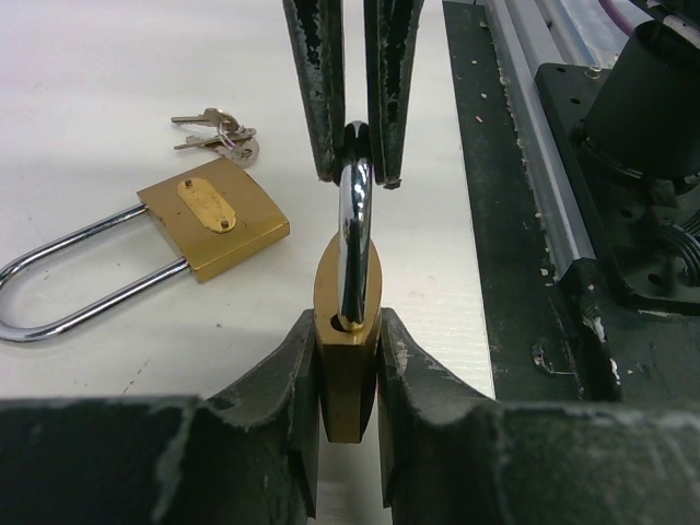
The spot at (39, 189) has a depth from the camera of 205 mm.
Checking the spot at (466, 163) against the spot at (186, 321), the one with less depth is the spot at (186, 321).
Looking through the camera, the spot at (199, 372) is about 153 mm away.
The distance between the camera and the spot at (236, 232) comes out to 178 mm.
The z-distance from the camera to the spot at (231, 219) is 181 mm.
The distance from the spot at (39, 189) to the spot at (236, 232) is 110 mm.
